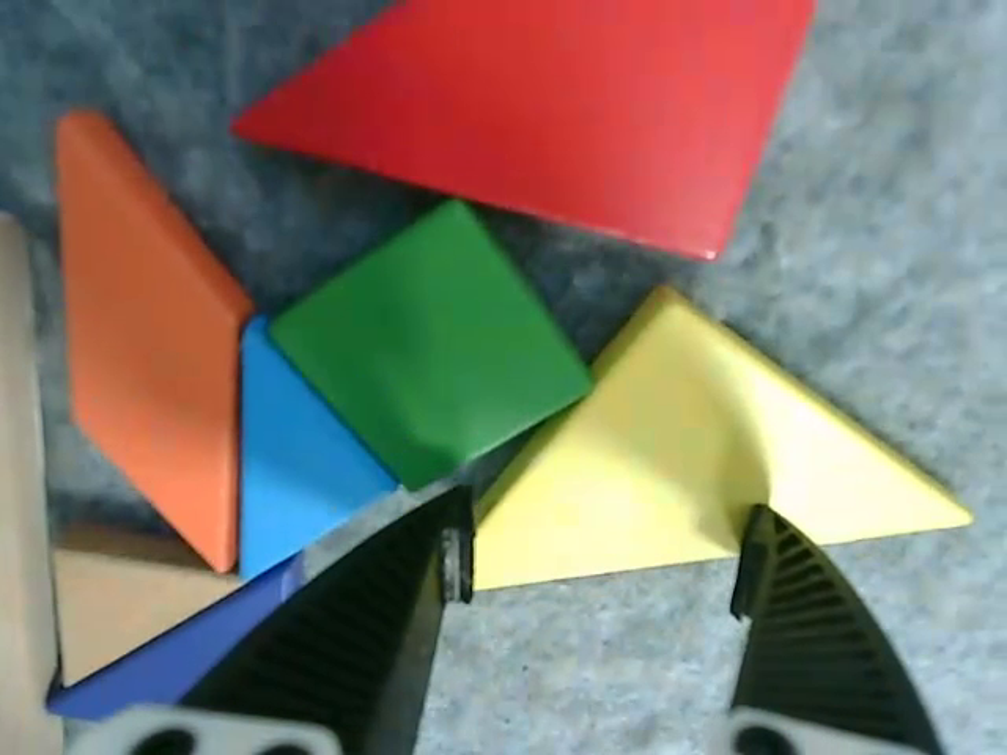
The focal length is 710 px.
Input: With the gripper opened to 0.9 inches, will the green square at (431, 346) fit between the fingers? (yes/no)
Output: no
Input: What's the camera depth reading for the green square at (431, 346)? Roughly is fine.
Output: The camera sees the green square at (431, 346) at a depth of 4 inches.
